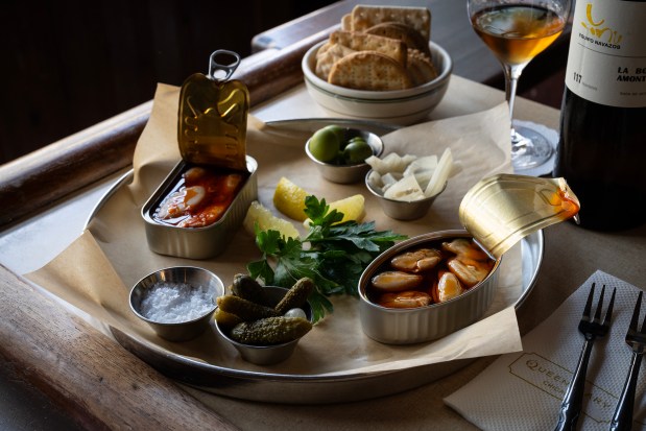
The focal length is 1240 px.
Question: I need the width of the tin of fish in tomato sauce at pixel (206, 167).
Answer: 63 mm

Question: what is distance between the open sardine tin at pixel (491, 231) and the parsley sprig at pixel (320, 255)
Answer: 131 mm

Question: what length is the tin of fish in tomato sauce at pixel (206, 167)
Answer: 168 mm

Question: Would the parsley sprig go between two walls 200 mm apart?
Answer: yes

Question: Checking: how far is the white ceramic bowl at pixel (380, 99) from the round metal serving tray at pixel (305, 382)?
Answer: 362 mm

Question: Please tell me the depth of the tin of fish in tomato sauce at pixel (206, 167) as seen from the camera.
Answer: 1007 mm

Question: distance from camera to the round metal serving tray?
Answer: 793 mm

